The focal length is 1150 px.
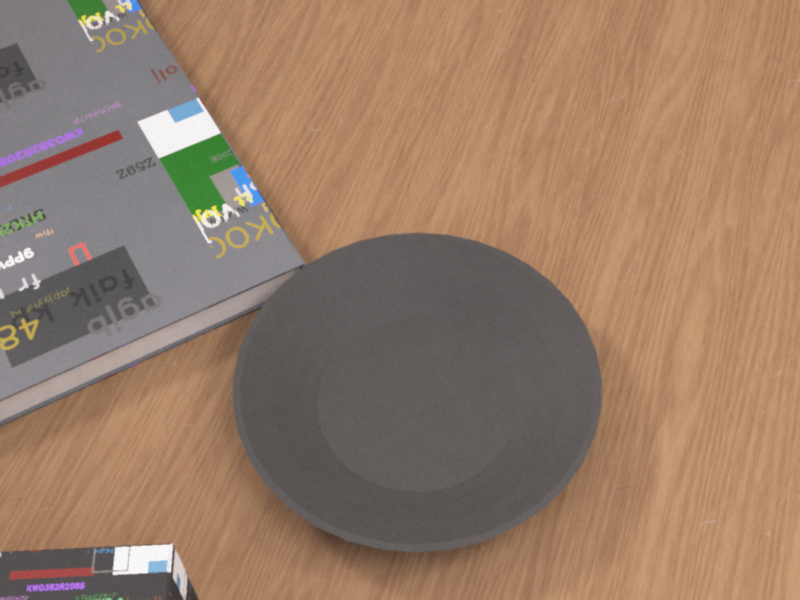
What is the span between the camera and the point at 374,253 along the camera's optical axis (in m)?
0.501

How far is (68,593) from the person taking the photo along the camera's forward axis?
35.7cm

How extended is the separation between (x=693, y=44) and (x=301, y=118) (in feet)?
0.680

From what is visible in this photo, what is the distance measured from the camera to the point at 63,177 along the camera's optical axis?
1.748 ft

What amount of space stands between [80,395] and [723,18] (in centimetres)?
38.0

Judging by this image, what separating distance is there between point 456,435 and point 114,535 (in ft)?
0.460

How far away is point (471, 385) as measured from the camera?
48.0cm

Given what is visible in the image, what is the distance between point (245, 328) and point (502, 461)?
0.421 feet

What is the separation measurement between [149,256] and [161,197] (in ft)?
0.110

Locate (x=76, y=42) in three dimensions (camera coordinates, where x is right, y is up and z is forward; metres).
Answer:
(-0.164, 0.130, 0.584)

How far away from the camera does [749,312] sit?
0.503 m

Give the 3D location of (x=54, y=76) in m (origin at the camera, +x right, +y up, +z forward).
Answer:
(-0.171, 0.111, 0.571)

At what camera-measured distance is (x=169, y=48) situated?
606mm

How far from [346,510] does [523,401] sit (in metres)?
0.089

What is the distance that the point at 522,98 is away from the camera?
1.901ft

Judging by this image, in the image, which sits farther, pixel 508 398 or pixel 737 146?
pixel 737 146

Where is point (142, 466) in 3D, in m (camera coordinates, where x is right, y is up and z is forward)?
(-0.104, -0.067, 0.467)

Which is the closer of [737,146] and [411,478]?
[411,478]

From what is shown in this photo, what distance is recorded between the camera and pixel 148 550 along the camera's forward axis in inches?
14.36

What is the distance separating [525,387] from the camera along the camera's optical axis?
47.7cm
